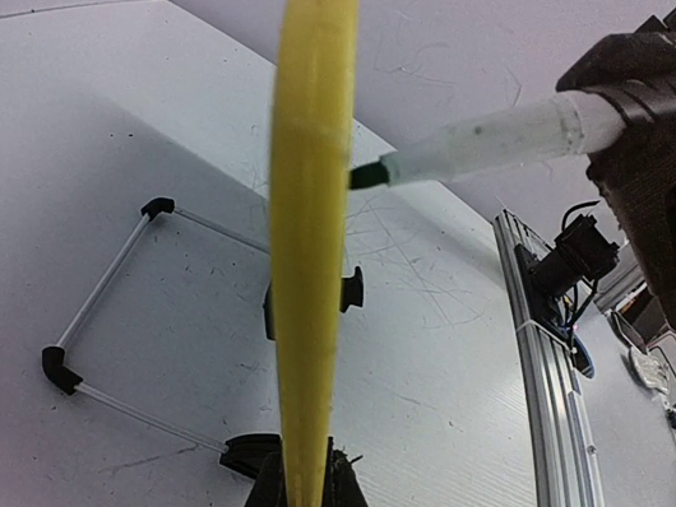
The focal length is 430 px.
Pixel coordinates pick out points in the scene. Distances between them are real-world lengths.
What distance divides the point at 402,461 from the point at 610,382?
1.668ft

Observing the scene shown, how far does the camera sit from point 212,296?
0.901ft

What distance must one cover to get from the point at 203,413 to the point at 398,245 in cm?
31.2

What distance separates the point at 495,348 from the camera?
1.471 feet

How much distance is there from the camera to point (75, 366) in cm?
18.6

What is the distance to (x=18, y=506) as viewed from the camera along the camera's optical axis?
0.125 metres

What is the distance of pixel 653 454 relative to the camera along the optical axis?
0.518 m

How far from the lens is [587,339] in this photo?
0.630 metres

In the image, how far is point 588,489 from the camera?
0.343 metres

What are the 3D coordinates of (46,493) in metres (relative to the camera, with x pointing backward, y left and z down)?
(-0.137, 0.123, 0.105)

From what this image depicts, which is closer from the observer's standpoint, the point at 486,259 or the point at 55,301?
the point at 55,301

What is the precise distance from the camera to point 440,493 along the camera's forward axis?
26.5 centimetres

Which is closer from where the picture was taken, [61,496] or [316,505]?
[316,505]

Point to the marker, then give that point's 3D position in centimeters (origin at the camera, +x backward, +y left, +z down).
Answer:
[486, 144], at (-5.9, -2.1, -1.5)

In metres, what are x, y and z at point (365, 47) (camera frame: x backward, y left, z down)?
(-0.662, -0.049, -0.339)

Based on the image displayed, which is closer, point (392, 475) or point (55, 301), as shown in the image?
point (55, 301)

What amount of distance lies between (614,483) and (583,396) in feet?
0.410

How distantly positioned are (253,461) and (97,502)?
0.079 meters
